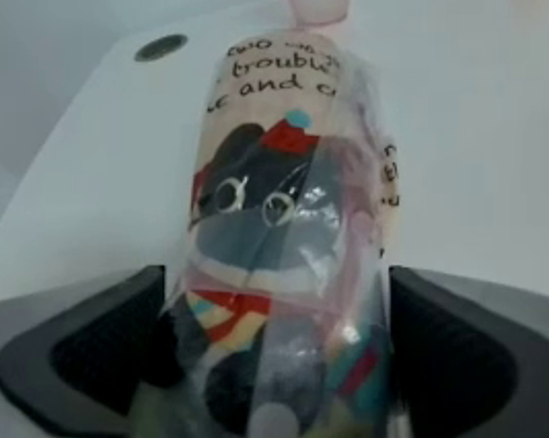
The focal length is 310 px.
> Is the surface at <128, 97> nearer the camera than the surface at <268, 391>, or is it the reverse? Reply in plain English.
That's the surface at <268, 391>.
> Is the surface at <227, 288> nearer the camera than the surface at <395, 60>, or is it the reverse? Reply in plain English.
That's the surface at <227, 288>.
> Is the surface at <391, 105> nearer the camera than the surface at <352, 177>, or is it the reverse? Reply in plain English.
That's the surface at <352, 177>.
